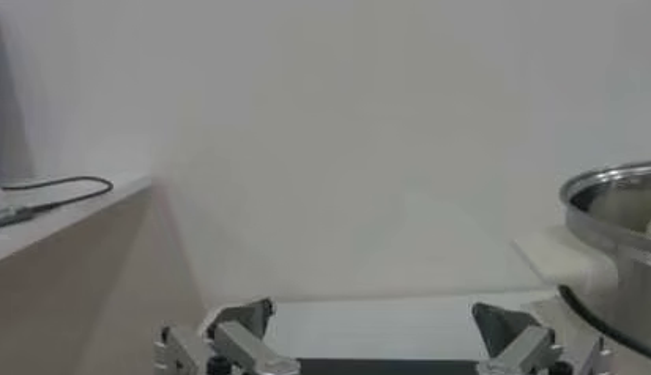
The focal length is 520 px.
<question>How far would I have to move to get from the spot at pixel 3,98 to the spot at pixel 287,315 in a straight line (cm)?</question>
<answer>50.2 cm.</answer>
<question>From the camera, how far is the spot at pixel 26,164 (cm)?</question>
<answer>76.3 cm.</answer>
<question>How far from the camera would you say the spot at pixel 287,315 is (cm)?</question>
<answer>71.0 cm.</answer>
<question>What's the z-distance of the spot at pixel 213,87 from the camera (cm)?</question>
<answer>71.2 cm.</answer>
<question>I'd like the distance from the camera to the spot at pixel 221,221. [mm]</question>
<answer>745 mm.</answer>
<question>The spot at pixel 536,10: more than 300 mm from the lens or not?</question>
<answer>Yes.</answer>
